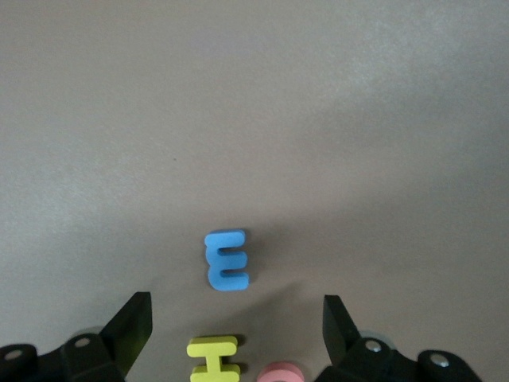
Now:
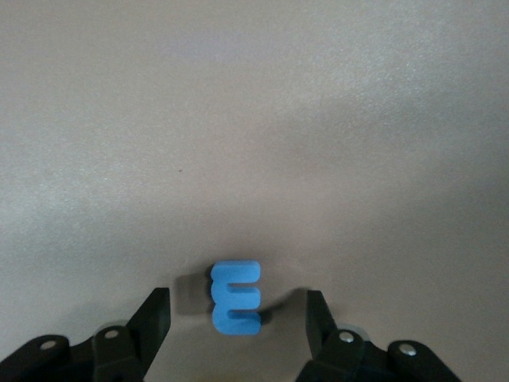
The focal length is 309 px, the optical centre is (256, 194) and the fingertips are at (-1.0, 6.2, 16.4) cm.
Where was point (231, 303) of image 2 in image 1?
[222, 265]
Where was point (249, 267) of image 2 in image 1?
[235, 233]
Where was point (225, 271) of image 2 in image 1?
[217, 238]
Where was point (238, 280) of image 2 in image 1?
[228, 245]
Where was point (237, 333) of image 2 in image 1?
[229, 289]
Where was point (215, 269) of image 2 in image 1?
[209, 237]
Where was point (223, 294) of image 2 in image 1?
[216, 258]
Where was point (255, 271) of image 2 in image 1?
[241, 237]
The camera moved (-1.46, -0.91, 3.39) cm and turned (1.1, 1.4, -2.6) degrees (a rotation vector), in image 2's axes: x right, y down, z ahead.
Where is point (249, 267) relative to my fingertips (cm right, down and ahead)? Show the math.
Same point in image 1: (235, 233)
Lens distortion: small
Without the rotation = (235, 233) rotated by (-1.1, -1.4, 2.6) degrees = (225, 238)
Shift in y = 238 - 267 = -29 px
Pixels from centre = 238 - 194 = 44 px
Depth = (focal length · move down - pixels from centre · move ahead) / shift = (309 · (-0.91) - 44 · 3.39) / (-29) = (-281.19 - 149.16) / (-29) = -430.35 / (-29) = 14.8 cm
Right of the camera = (x - centre x) · depth / focal length = (249 - 256) · 14.8 / 309 = -0.3 cm
Down from the camera = (y - centre y) · depth / focal length = (267 - 194) · 14.8 / 309 = 3.5 cm
From the fingertips = (right, down, depth) - fingertips = (-0.3, 3.5, 14.8) - (-1.0, 6.2, 16.4) = (0.7, -2.7, -1.6) cm
Between the fingers? no
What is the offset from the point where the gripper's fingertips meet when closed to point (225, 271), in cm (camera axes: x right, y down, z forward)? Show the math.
Same point in image 1: (217, 238)
Lens distortion: small
Without the rotation = (217, 238) rotated by (-1.1, -1.4, 2.6) degrees = (207, 242)
Shift in y = 242 - 271 = -29 px
Pixels from centre = 242 - 194 = 48 px
Depth = (focal length · move down - pixels from centre · move ahead) / shift = (309 · (-0.91) - 48 · 3.39) / (-29) = (-281.19 - 162.72) / (-29) = -443.91 / (-29) = 15.3 cm
Right of the camera = (x - centre x) · depth / focal length = (225 - 256) · 15.3 / 309 = -1.5 cm
Down from the camera = (y - centre y) · depth / focal length = (271 - 194) · 15.3 / 309 = 3.8 cm
From the fingertips = (right, down, depth) - fingertips = (-1.5, 3.8, 15.3) - (-1.0, 6.2, 16.4) = (-0.5, -2.4, -1.1) cm
Between the fingers? no
